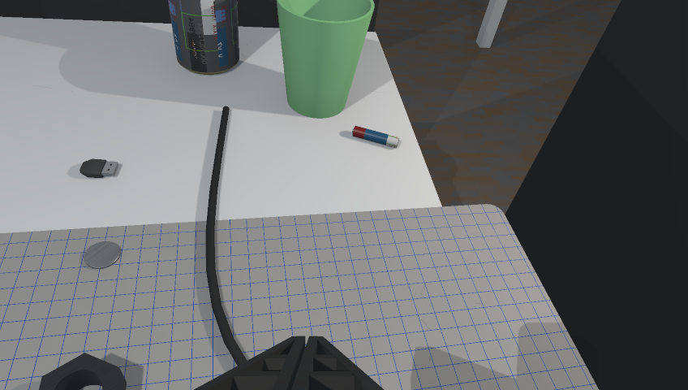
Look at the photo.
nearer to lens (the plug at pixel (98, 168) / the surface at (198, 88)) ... The plug at pixel (98, 168)
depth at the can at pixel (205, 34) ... 46.6 centimeters
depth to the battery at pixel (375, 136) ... 45.1 centimeters
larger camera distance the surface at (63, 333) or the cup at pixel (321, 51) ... The cup at pixel (321, 51)
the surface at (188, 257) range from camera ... 34.2 centimeters
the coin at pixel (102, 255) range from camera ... 33.3 centimeters
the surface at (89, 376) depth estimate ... 26.7 centimeters
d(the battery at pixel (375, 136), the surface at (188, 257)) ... 20.4 centimeters
